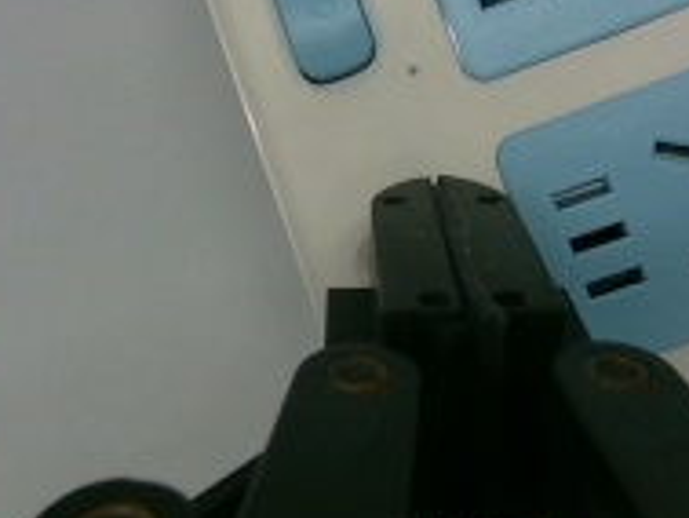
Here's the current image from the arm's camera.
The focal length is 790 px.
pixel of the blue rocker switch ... (x=322, y=20)
